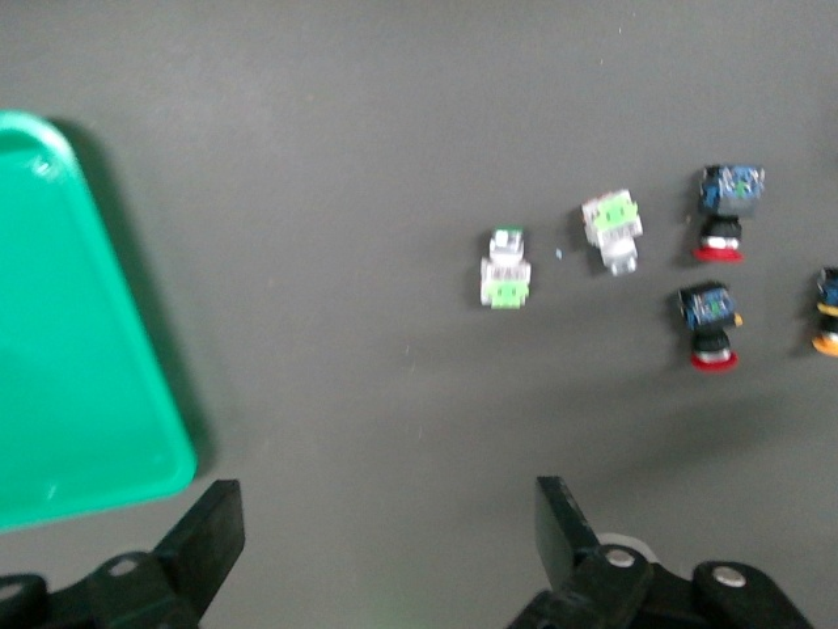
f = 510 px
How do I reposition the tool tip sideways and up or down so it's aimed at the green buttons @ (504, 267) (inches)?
3.0 inches right / 3.2 inches up.
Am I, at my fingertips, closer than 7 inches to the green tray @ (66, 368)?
No.
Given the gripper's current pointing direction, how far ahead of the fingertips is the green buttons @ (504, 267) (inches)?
Approximately 10.2 inches.
